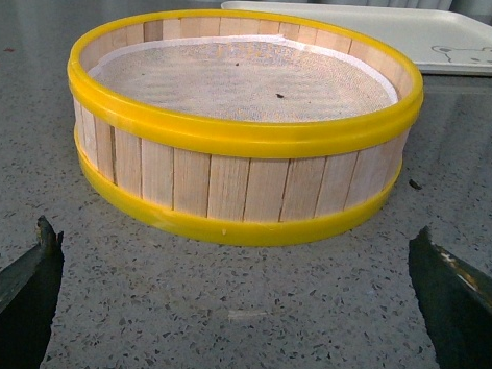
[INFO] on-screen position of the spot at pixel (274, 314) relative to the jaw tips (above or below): below
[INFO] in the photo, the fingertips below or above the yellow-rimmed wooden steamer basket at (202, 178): below
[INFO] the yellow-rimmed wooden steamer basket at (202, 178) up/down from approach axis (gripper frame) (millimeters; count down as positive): 33
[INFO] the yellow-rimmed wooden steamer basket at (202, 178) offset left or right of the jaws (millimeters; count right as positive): -5
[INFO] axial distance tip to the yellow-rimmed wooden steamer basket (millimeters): 86
